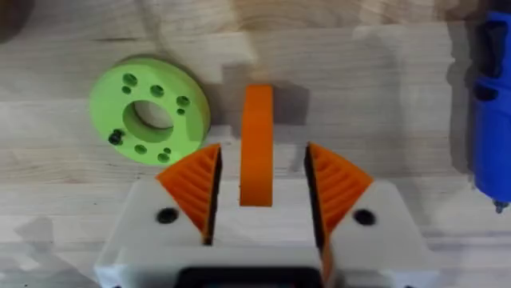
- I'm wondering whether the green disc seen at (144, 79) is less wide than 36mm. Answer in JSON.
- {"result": false}
